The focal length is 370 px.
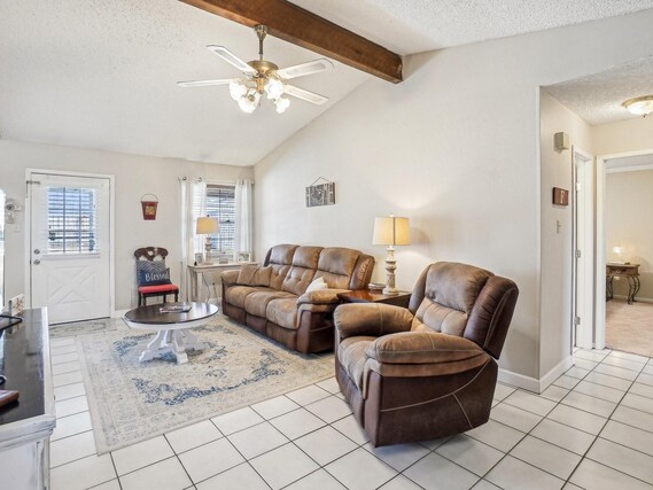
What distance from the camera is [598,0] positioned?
233 cm

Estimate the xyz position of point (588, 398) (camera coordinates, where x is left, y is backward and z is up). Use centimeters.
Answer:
(-197, -281, -116)

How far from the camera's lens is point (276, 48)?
3463mm

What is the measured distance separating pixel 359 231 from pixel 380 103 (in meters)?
1.46

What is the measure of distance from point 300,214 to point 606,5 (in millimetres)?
3824

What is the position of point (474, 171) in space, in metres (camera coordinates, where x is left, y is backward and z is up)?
(-1.29, -3.23, 0.64)

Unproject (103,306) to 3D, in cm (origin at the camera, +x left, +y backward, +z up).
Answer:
(311, -507, -86)

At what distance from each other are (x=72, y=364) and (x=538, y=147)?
174 inches

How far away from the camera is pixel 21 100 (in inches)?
143

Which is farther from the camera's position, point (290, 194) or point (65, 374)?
point (290, 194)

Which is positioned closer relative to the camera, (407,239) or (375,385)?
(375,385)

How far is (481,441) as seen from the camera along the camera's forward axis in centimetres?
223

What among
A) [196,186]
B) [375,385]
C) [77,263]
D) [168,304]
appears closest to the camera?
[375,385]

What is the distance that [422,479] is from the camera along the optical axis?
1.90m

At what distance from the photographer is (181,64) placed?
3456 millimetres

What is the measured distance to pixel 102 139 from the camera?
15.4 feet

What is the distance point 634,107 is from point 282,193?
4163 mm

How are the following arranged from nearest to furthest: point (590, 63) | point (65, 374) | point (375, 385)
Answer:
point (375, 385)
point (590, 63)
point (65, 374)

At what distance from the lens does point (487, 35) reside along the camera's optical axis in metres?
3.01

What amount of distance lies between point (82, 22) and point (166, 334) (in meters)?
2.72

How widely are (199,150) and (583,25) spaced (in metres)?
4.64

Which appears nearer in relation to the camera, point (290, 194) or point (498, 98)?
point (498, 98)

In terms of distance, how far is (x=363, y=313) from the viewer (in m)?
2.67
